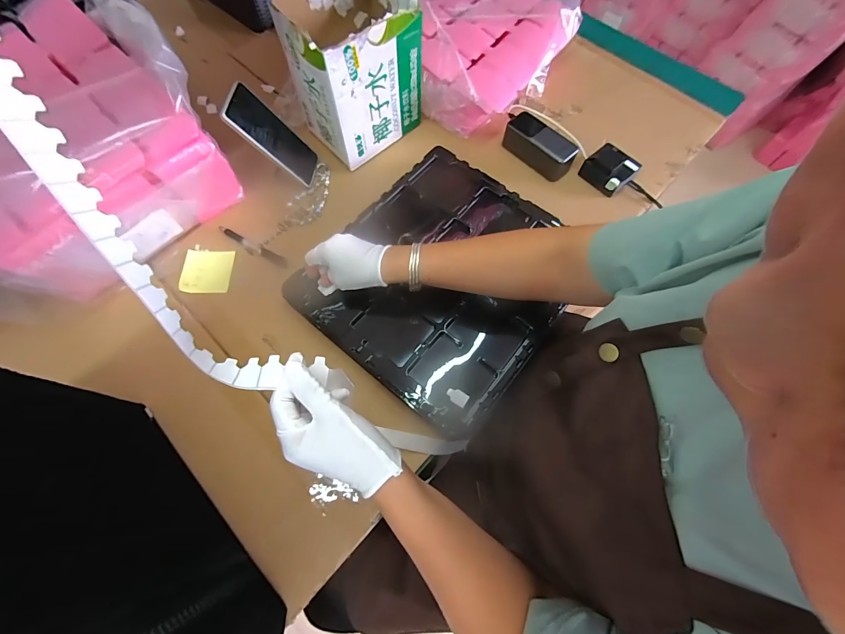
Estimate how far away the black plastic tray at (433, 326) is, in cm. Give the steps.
Edges: (515, 192), (366, 371)
Real span parallel to the image plane ~ 36.2 cm
Apparent span = sqrt((515 - 366)**2 + (371 - 192)**2) = 233 px
Focal length ~ 360 px
Distance = focal length * real span / apparent span = 360 * 36.2 / 233 = 55.9 cm
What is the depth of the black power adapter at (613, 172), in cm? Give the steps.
Edges: (590, 155), (628, 182)
Real span parallel to the image plane ~ 8.3 cm
Apparent span = sqrt((628 - 590)**2 + (182 - 155)**2) = 47 px
Distance = focal length * real span / apparent span = 360 * 8.3 / 47 = 63.6 cm
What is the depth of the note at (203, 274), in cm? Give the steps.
Edges: (181, 271), (232, 271)
Real span parallel to the image plane ~ 8.1 cm
Apparent span = 232 - 181 = 51 px
Distance = focal length * real span / apparent span = 360 * 8.1 / 51 = 57.2 cm
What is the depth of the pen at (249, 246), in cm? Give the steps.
Edges: (220, 229), (287, 262)
Real span parallel to the image plane ~ 12.1 cm
Apparent span = sqrt((287 - 220)**2 + (262 - 229)**2) = 75 px
Distance = focal length * real span / apparent span = 360 * 12.1 / 75 = 58.1 cm
